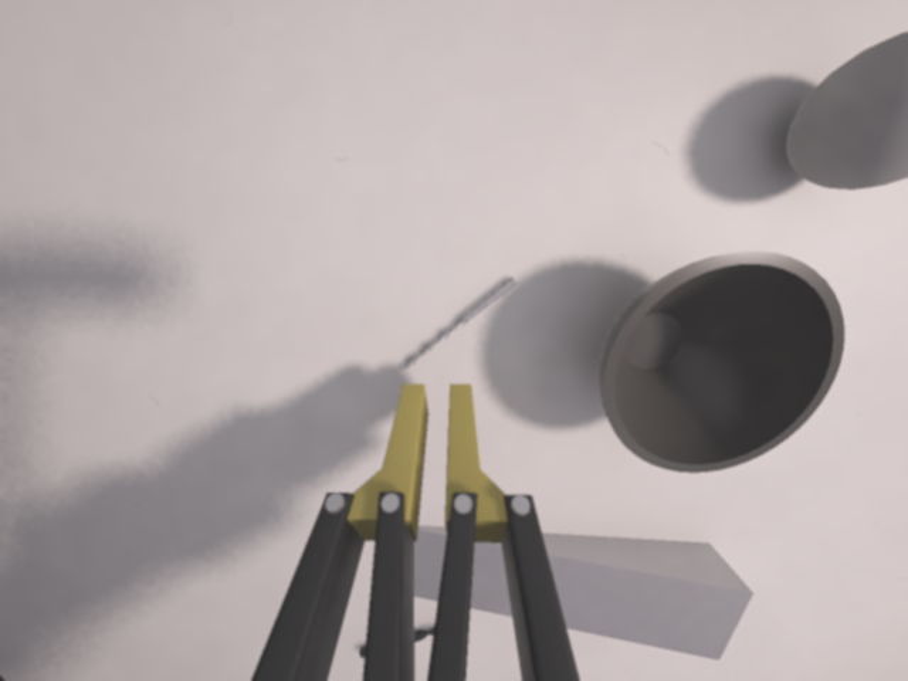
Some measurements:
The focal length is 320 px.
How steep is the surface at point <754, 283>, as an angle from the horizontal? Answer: 64°
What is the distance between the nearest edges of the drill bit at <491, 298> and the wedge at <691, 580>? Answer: 9 cm
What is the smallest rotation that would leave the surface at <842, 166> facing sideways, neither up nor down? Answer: 13°
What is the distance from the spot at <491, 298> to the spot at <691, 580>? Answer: 17 cm
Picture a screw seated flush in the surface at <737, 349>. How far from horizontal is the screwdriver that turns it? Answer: 37°
